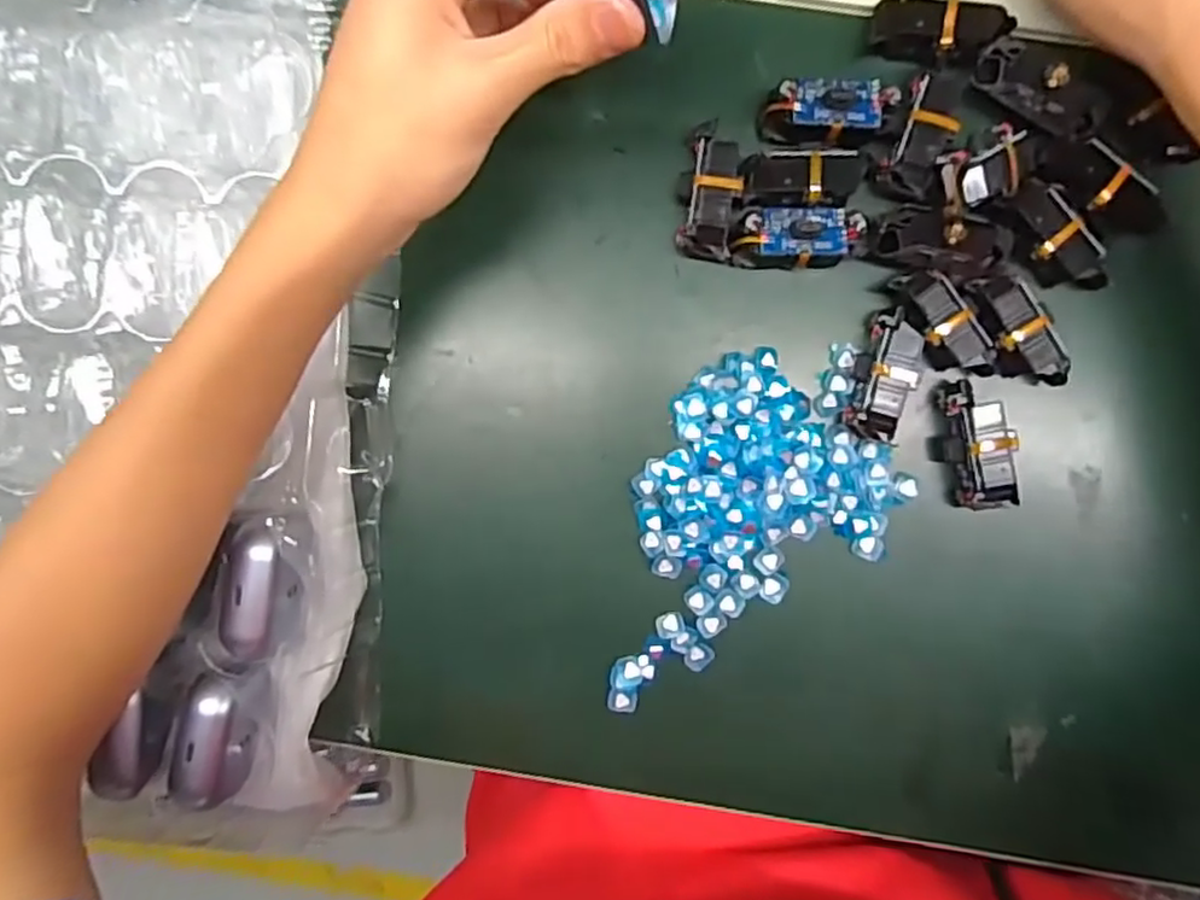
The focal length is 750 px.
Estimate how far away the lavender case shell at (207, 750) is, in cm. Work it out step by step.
Opposite edges: (220, 678), (194, 810)
Actual span: about 5.7 cm
Span in the image = sqrt((220 - 194)^2 + (810 - 678)^2) = 135 px
Depth = focal length * actual span / span in the image = 750 * 5.7 / 135 = 31.7 cm
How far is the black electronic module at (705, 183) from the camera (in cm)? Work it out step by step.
Opposite edges: (715, 120), (691, 257)
Actual span: about 5.8 cm
Span in the image = sqrt((715 - 691)^2 + (257 - 120)^2) = 139 px
Depth = focal length * actual span / span in the image = 750 * 5.8 / 139 = 31.3 cm
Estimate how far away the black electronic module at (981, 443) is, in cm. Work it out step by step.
Opposite edges: (963, 377), (984, 509)
Actual span: about 5.5 cm
Span in the image = sqrt((984 - 963)^2 + (509 - 377)^2) = 134 px
Depth = focal length * actual span / span in the image = 750 * 5.5 / 134 = 30.8 cm
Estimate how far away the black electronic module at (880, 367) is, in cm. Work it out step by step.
Opposite edges: (902, 307), (865, 437)
Actual span: about 5.6 cm
Span in the image = sqrt((902 - 865)^2 + (437 - 307)^2) = 135 px
Depth = focal length * actual span / span in the image = 750 * 5.6 / 135 = 31.1 cm
